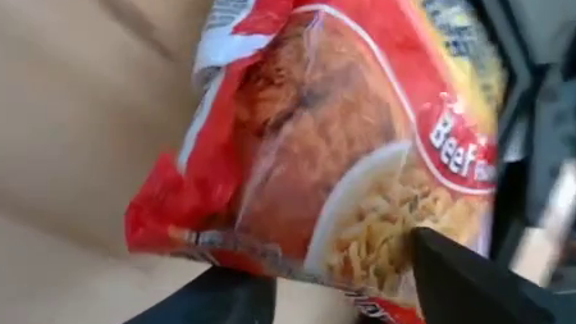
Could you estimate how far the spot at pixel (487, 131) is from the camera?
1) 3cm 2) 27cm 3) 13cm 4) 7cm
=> 3
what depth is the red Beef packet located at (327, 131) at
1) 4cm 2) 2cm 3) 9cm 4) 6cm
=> 3
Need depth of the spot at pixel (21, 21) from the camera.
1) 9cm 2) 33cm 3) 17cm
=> 1
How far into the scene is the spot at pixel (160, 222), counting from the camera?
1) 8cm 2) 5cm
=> 1
